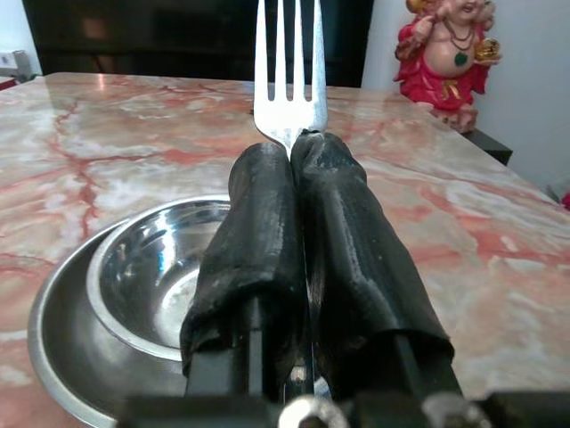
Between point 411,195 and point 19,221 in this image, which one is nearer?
point 19,221

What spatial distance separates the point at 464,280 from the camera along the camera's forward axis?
11.37 inches

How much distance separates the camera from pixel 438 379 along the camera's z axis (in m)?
0.065

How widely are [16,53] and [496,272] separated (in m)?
1.546

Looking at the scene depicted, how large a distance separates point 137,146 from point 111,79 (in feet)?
1.477

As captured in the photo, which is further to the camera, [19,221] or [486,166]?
[486,166]

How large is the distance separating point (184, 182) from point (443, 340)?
36.5 cm

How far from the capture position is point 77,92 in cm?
71.5

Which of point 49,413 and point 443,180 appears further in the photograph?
point 443,180

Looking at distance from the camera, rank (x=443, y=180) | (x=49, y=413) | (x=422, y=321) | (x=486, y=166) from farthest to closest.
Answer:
(x=486, y=166) → (x=443, y=180) → (x=49, y=413) → (x=422, y=321)

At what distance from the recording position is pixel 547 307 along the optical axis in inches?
10.58

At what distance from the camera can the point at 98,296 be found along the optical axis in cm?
18.8

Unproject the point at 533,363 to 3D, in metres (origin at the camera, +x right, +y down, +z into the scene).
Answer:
(0.161, 0.099, 0.225)

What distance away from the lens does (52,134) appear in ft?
1.665

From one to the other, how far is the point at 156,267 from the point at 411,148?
44.3 centimetres

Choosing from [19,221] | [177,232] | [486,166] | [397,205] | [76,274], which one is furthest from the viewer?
[486,166]

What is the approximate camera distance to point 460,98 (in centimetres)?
113.5

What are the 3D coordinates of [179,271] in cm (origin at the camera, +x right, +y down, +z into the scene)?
(-7.2, 4.4, 25.2)

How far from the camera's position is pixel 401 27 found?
3.895 feet

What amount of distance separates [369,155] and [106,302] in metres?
0.410

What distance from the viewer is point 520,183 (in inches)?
18.49

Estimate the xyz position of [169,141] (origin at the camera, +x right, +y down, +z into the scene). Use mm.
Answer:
(-160, -96, 509)

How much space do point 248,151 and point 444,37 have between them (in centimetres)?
120.2
